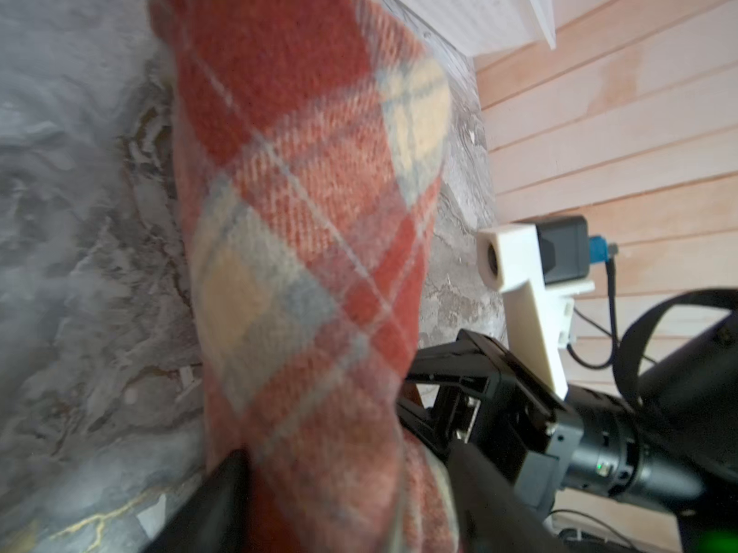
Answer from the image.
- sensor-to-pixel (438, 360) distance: 18.4 centimetres.
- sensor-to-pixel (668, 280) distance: 46.9 centimetres.
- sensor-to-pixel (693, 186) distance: 43.1 centimetres.
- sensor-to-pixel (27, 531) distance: 8.4 centimetres.
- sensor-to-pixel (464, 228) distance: 39.2 centimetres.
